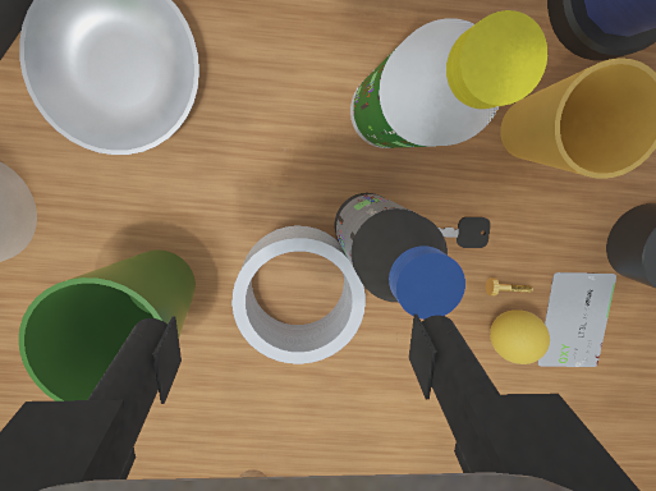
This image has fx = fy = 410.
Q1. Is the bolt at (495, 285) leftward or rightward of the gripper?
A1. right

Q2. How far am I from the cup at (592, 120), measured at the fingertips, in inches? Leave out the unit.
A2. 10.7

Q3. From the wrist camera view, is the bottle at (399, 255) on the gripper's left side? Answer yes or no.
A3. No

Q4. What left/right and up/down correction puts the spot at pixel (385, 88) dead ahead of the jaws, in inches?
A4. right: 1.7; up: 3.0

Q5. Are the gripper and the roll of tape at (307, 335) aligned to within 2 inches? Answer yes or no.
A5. No

